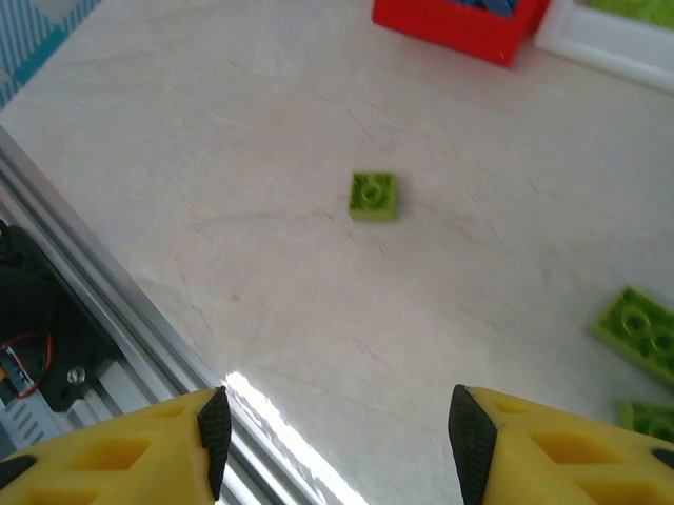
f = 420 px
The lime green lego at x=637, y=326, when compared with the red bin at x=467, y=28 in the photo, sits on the right.
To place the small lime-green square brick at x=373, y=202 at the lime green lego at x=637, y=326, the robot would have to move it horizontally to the right in the image.
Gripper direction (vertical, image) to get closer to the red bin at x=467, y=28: up.
